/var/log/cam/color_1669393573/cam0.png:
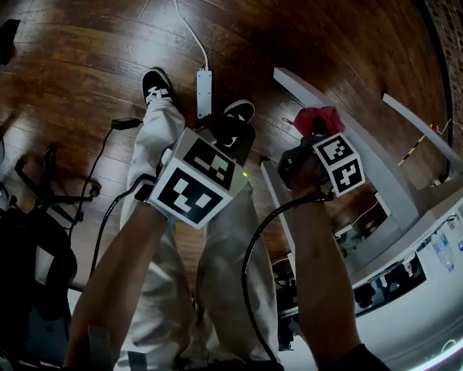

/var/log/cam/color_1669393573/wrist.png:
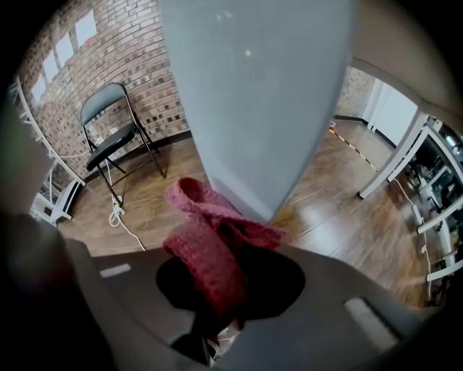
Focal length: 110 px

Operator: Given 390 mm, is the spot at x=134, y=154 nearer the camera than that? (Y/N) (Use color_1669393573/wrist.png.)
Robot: N
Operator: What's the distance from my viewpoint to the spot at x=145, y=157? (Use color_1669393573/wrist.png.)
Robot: 951 mm
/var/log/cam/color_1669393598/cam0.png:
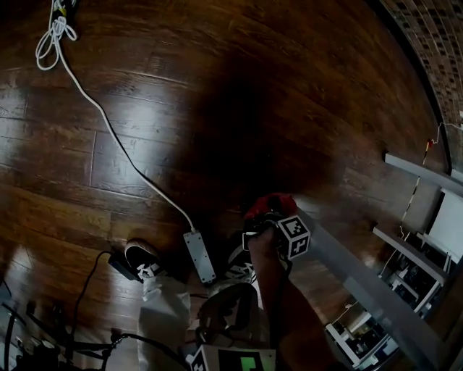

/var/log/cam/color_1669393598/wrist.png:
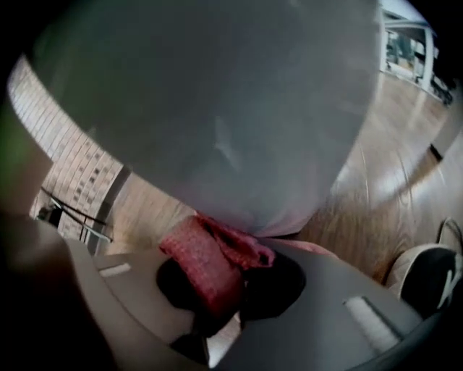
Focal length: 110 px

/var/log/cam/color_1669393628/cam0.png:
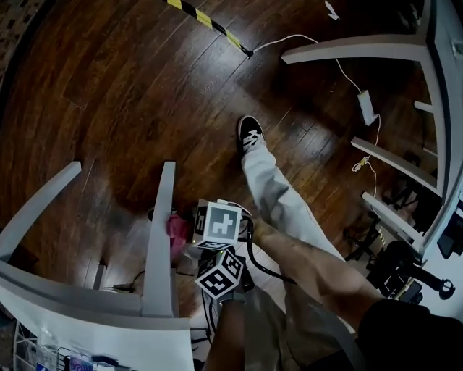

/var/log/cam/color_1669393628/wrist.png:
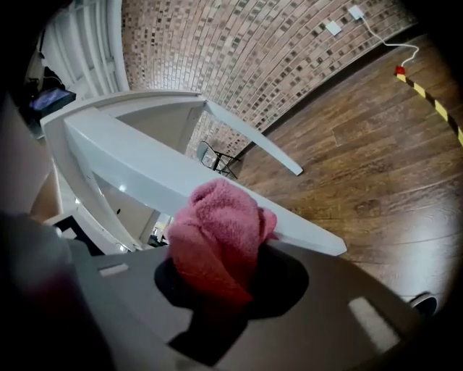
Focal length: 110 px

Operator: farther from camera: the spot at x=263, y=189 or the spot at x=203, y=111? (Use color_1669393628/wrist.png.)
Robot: The spot at x=263, y=189
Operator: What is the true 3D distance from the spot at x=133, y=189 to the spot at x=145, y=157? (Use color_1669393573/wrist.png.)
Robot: 433 mm
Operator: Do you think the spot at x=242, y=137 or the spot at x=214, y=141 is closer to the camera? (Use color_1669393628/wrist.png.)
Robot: The spot at x=242, y=137
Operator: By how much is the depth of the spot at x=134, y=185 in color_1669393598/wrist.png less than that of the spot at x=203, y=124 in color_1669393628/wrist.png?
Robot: 1034 mm
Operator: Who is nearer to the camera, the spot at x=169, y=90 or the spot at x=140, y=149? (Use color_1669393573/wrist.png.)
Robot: The spot at x=169, y=90
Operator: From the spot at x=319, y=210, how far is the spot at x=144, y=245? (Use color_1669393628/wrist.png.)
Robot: 977 mm
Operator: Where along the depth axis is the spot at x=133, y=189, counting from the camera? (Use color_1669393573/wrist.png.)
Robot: 694 mm
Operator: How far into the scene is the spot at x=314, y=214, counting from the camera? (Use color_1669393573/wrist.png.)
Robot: 499 mm
